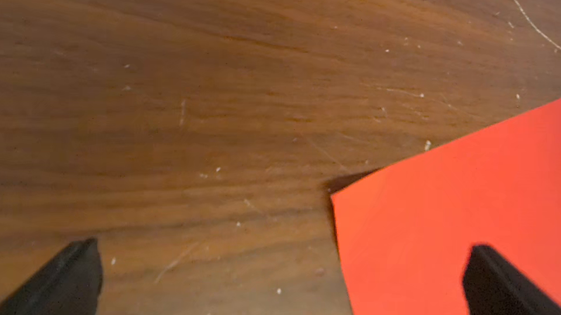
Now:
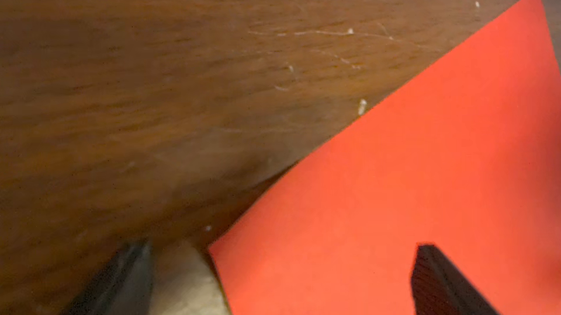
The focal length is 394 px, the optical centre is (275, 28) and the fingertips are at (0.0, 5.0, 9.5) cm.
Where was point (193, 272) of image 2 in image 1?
[316, 211]
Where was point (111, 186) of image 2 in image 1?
[284, 148]
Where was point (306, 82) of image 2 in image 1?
[392, 120]
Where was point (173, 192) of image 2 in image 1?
[312, 162]
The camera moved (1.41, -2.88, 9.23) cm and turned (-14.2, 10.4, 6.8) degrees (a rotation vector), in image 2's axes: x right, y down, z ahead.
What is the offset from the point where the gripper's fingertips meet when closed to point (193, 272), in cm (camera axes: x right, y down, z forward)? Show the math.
Same point in image 1: (316, 211)
Lens distortion: small
Corrected for the turn = (316, 211) rotated by (14.2, -10.4, -6.8) degrees = (258, 100)
Parallax in y = 100 - 272 = -172 px
Pixels from centre = 100 - 28 = 72 px
Depth = (focal length · move down - pixels from centre · move ahead) / parallax = (394 · (-2.88) - 72 · 9.23) / (-172) = (-1134.72 - 664.56) / (-172) = -1799.28 / (-172) = 10.5 cm
Right of the camera ≈ -2.2 cm
Down from the camera ≈ 6.1 cm
From the fingertips = (right, down, depth) - fingertips = (-2.2, 6.1, 10.5) - (0.0, 5.0, 9.5) = (-2.2, 1.1, 1.0) cm
Between the fingers? maybe
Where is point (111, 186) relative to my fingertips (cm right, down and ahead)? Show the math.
Same point in image 1: (284, 148)
Lens distortion: small
Corrected for the turn = (284, 148) rotated by (14.2, -10.4, -6.8) degrees = (221, 50)
Parallax in y = 50 - 186 = -136 px
Pixels from centre = 50 - 28 = 22 px
Depth = (focal length · move down - pixels from centre · move ahead) / parallax = (394 · (-2.88) - 22 · 9.23) / (-136) = (-1134.72 - 203.06) / (-136) = -1337.78 / (-136) = 9.8 cm
Right of the camera ≈ -4.1 cm
Down from the camera ≈ 3.7 cm
From the fingertips = (right, down, depth) - fingertips = (-4.1, 3.7, 9.8) - (0.0, 5.0, 9.5) = (-4.1, -1.3, 0.3) cm
Between the fingers? maybe
